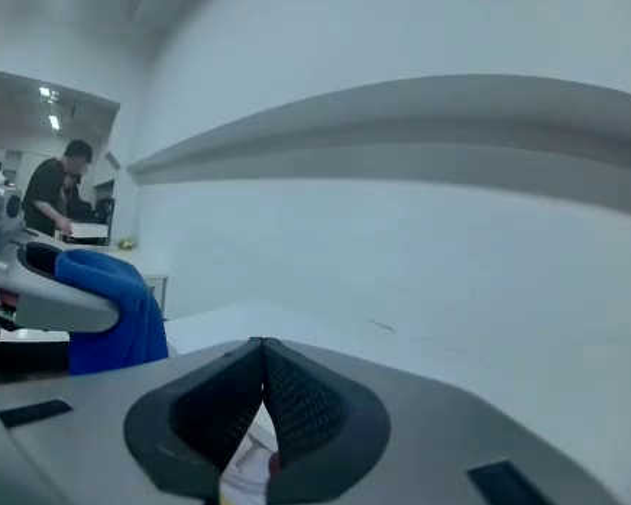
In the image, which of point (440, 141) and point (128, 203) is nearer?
point (440, 141)

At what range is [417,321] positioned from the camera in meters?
0.497

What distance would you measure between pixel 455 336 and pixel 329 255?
36.3 cm

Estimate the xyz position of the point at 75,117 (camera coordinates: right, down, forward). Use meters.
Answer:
(-4.214, -2.429, 1.994)

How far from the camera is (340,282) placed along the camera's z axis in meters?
0.596

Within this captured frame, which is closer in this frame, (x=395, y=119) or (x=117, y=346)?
(x=117, y=346)

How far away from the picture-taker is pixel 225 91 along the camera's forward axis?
2.088ft

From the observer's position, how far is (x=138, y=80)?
52.44 inches

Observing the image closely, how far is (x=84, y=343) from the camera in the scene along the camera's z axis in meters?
0.101

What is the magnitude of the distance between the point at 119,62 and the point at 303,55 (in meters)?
2.341

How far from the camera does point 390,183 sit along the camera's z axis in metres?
0.530

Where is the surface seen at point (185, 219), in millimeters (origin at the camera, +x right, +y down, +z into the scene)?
(-700, -175, 1040)

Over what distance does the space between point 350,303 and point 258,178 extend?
21.05 inches

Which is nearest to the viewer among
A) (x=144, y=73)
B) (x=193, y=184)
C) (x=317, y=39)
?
(x=317, y=39)

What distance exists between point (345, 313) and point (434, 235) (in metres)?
0.291

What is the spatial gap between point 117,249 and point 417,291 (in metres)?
1.790

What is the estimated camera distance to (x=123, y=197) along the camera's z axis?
1536mm

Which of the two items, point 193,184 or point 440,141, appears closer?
point 440,141

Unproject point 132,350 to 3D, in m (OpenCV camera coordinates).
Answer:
(-0.134, 0.081, 0.124)

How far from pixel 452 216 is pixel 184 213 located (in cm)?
119.0

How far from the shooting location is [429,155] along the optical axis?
1.578 ft

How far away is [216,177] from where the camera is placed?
897mm

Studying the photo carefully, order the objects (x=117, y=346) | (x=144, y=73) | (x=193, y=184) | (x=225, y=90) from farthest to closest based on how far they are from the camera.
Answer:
(x=144, y=73), (x=193, y=184), (x=225, y=90), (x=117, y=346)
